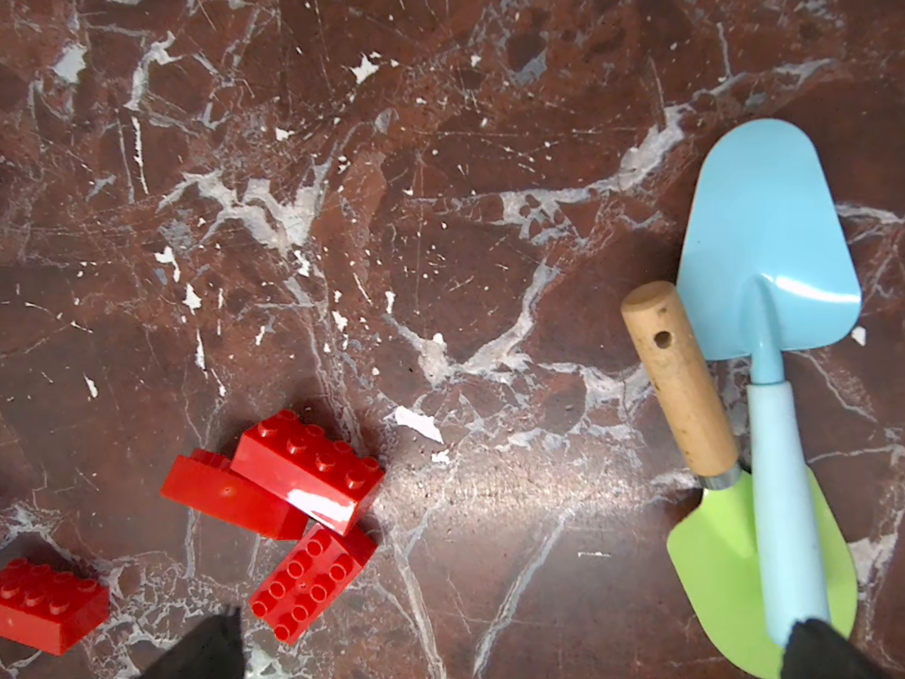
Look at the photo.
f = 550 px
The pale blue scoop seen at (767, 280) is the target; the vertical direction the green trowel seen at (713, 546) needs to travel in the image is up.
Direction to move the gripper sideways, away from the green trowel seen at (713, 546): left.
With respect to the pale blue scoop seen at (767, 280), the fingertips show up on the left side of the frame.
